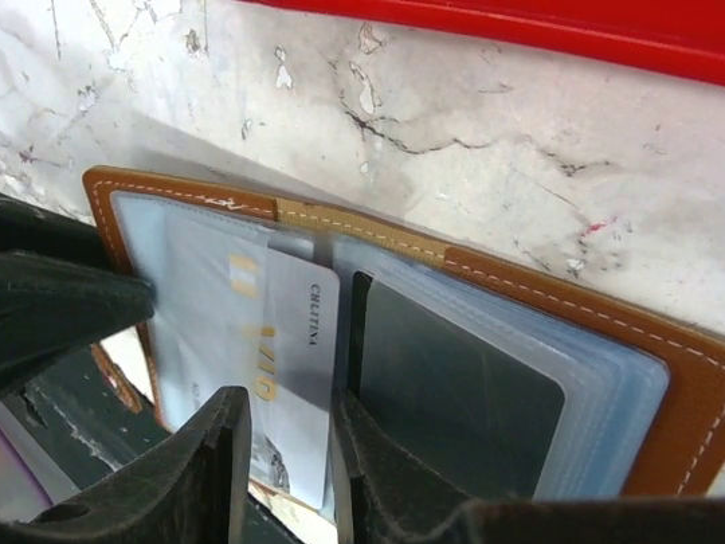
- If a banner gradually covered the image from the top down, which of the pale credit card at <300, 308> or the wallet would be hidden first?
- The pale credit card
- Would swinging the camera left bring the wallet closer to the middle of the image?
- No
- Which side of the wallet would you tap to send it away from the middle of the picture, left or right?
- Left
